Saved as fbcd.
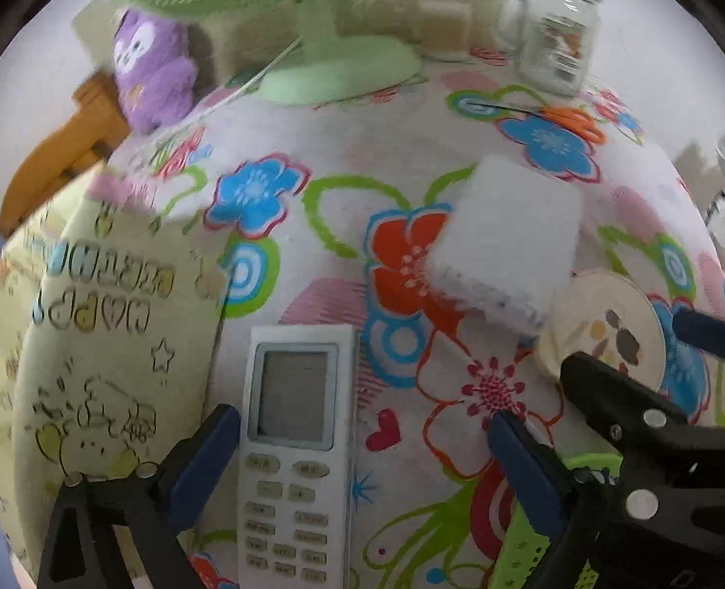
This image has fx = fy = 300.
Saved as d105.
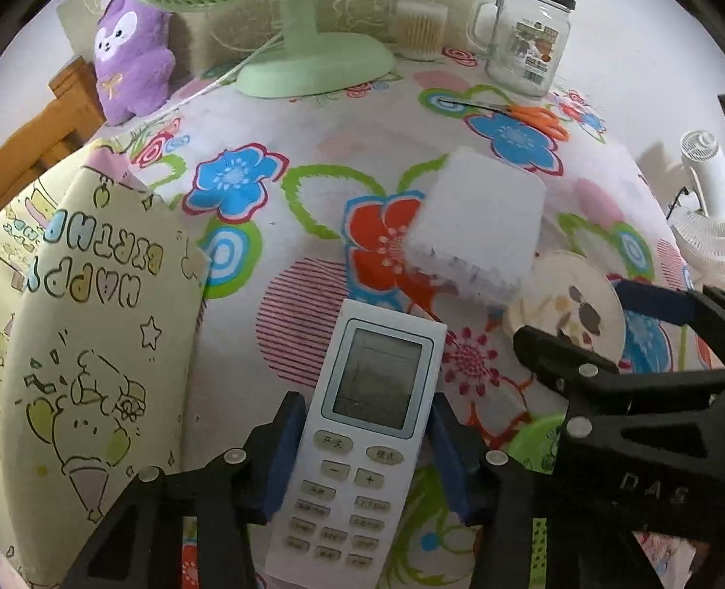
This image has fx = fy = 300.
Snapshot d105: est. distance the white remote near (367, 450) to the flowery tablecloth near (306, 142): 20 cm
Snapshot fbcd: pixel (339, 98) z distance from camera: 23 cm
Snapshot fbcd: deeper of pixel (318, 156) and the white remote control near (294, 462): pixel (318, 156)
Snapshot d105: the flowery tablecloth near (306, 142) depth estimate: 20 cm
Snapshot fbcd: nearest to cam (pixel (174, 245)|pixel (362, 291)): pixel (174, 245)
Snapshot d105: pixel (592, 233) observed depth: 16 cm
